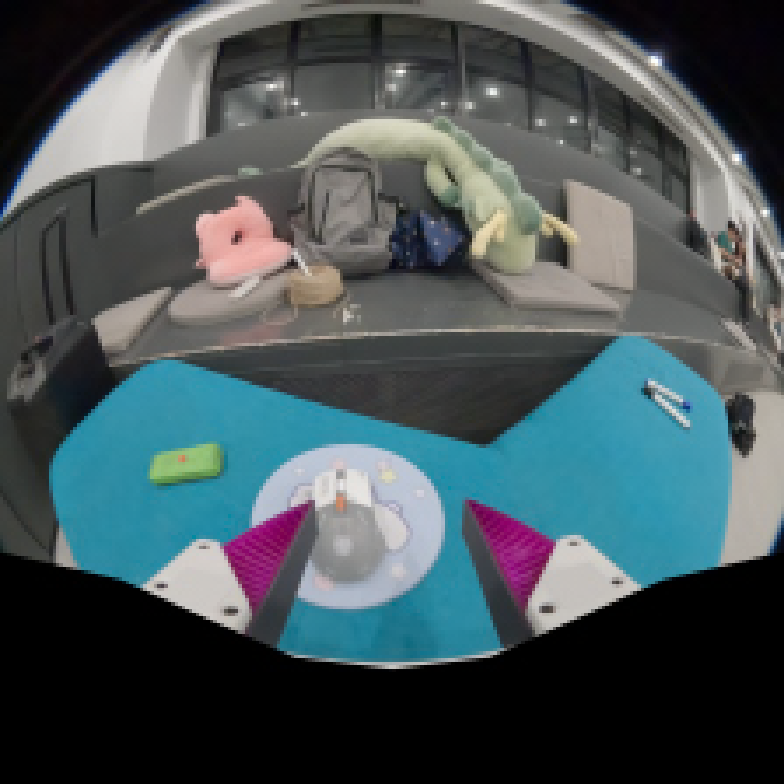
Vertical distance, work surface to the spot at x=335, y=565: 3cm
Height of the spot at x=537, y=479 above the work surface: 0cm
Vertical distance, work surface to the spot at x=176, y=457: 2cm
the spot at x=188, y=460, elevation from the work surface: 2cm
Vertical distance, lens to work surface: 29cm
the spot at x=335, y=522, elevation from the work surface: 4cm
